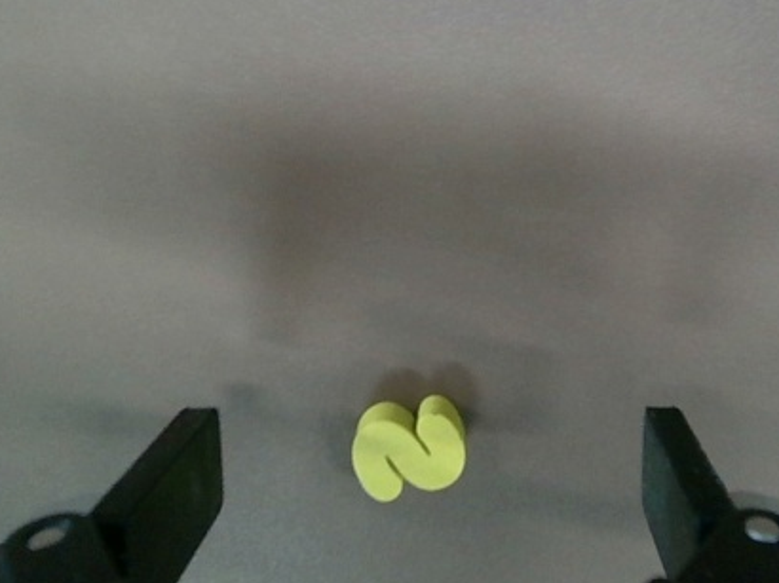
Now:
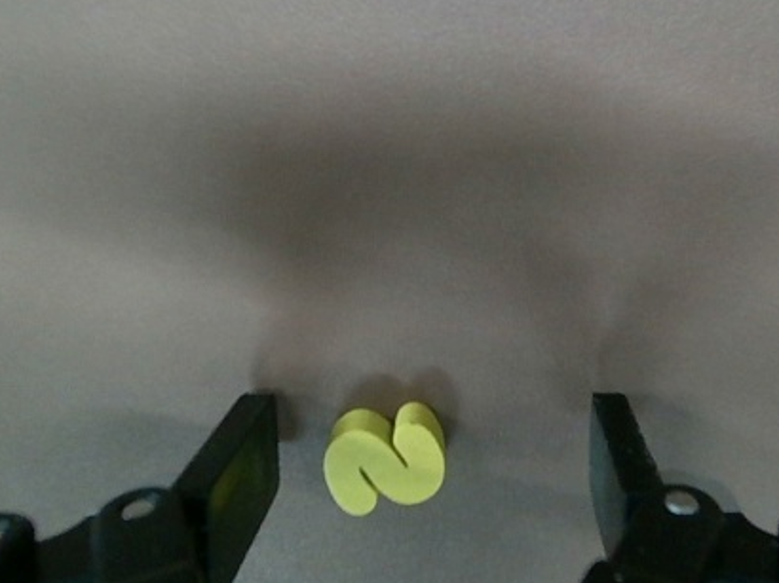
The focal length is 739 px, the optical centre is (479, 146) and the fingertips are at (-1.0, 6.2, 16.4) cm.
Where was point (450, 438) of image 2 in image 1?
[470, 428]
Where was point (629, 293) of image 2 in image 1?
[638, 291]
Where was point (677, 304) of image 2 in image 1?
[682, 302]
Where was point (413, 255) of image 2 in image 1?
[430, 256]
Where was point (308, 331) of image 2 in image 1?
[333, 328]
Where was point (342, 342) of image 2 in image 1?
[364, 339]
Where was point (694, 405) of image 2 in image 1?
[699, 396]
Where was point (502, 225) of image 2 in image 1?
[515, 228]
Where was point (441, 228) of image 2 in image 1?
[457, 232]
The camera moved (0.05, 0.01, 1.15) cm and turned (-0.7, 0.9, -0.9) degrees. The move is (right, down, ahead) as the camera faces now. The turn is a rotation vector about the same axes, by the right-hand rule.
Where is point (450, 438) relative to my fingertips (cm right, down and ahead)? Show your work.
In image 1: (470, 428)
Lens distortion: small
Corrected for the turn = (470, 428) rotated by (0.7, -0.9, 0.9) degrees = (454, 418)
Parallax in y = 418 - 438 = -20 px
Pixels from centre = 418 - 146 = 272 px
Depth = (focal length * move down - pixels from centre * move ahead) / parallax = (739 * 0.01 - 272 * 1.15) / (-20) = (7.39 - 312.8) / (-20) = -305.41 / (-20) = 15.3 cm
Right of the camera = (x - centre x) * depth / focal length = (450 - 479) * 15.3 / 739 = -0.6 cm
Down from the camera = (y - centre y) * depth / focal length = (438 - 146) * 15.3 / 739 = 6.0 cm
Offset = (right, down, depth) - fingertips = (-0.6, 6.0, 15.3) - (-1.0, 6.2, 16.4) = (0.4, -0.2, -1.1) cm
If I closed now, would that point be between the fingertips? yes
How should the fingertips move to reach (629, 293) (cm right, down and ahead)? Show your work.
In image 1: (638, 291)
Lens distortion: small
Corrected for the turn = (638, 291) rotated by (0.7, -0.9, 0.9) degrees = (623, 284)
Parallax in y = 284 - 293 = -9 px, too small to triangulate
Estimated depth: about 14.9 cm
Right of the camera = (x - centre x) * depth / focal length = (629 - 479) * 14.9 / 739 = 3.0 cm
Down from the camera = (y - centre y) * depth / focal length = (293 - 146) * 14.9 / 739 = 3.0 cm
Offset = (right, down, depth) - fingertips = (3.0, 3.0, 14.9) - (-1.0, 6.2, 16.4) = (4.0, -3.2, -1.5) cm
If I closed now, would that point be between the fingertips? no
